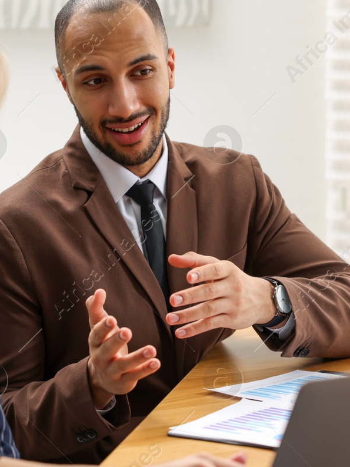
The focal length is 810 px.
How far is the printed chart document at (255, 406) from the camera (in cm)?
119.0
